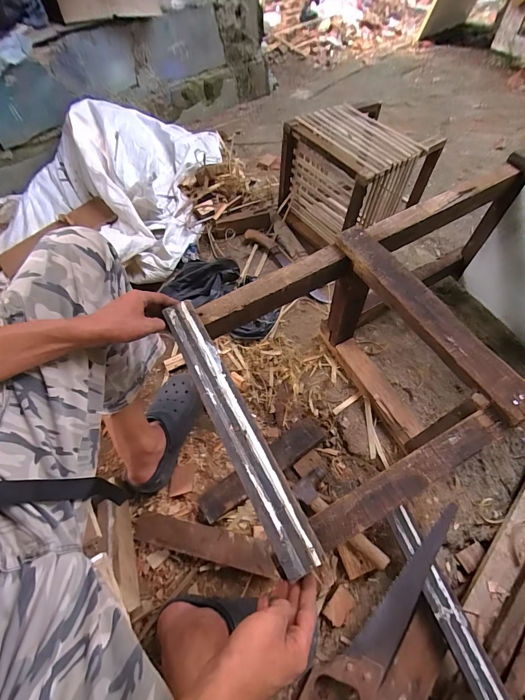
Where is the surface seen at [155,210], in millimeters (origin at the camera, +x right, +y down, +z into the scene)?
(-347, -452, 1104)

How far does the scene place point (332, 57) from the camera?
196.7 centimetres

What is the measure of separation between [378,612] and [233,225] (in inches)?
42.24

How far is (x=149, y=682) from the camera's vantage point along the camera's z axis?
0.327 metres

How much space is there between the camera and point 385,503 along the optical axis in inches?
16.90

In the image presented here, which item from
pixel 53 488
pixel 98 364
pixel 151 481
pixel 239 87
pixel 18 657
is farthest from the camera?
pixel 239 87

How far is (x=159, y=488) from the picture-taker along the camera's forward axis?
729 millimetres

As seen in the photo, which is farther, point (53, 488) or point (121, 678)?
point (53, 488)

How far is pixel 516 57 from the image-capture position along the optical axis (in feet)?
5.978

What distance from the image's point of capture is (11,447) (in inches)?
15.96

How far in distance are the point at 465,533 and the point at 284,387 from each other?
0.483 metres

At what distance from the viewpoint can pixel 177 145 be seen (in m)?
1.213

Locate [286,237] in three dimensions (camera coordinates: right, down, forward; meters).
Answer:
(0.079, -0.363, 1.098)

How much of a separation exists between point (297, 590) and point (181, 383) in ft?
1.693

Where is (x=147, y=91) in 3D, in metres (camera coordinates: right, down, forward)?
(-0.454, -1.023, 1.349)

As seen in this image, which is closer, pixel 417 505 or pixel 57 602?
pixel 57 602

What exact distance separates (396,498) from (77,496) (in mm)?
404

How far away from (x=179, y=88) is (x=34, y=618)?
171.7 cm

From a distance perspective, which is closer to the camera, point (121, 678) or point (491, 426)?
point (121, 678)

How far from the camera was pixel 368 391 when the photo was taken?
2.686 feet

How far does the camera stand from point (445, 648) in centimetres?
55.0

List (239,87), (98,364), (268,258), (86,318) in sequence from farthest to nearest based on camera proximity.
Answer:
(239,87) > (268,258) > (98,364) > (86,318)

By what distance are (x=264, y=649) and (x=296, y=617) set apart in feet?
0.203
